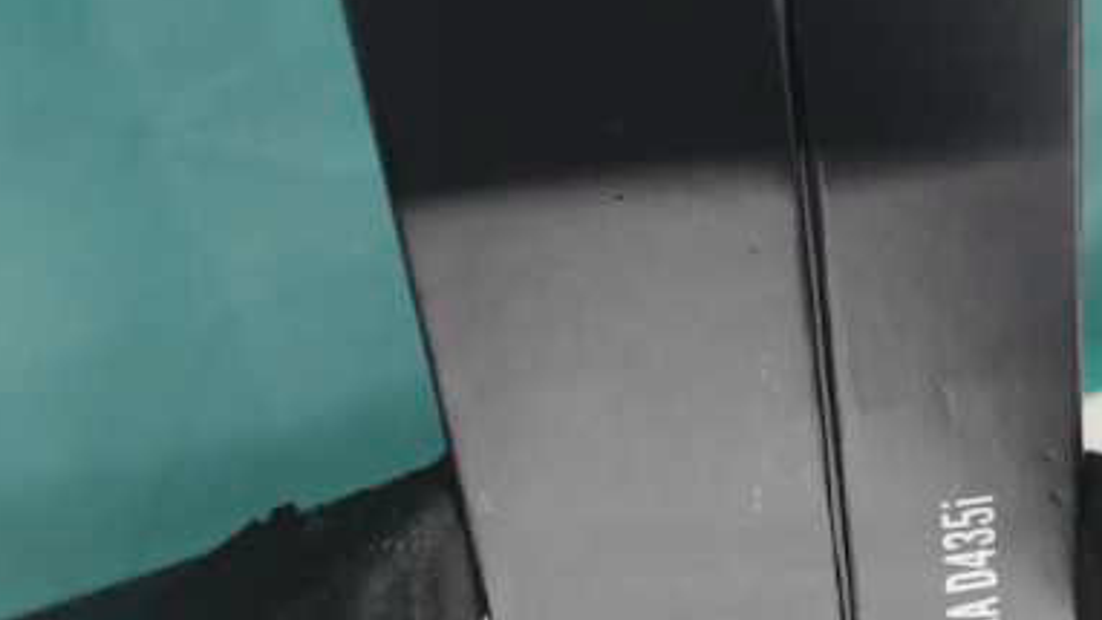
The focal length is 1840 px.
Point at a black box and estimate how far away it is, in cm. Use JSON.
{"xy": [716, 21], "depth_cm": 12.8}
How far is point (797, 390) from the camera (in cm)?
14.7
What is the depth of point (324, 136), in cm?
48.4
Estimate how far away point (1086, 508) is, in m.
0.15
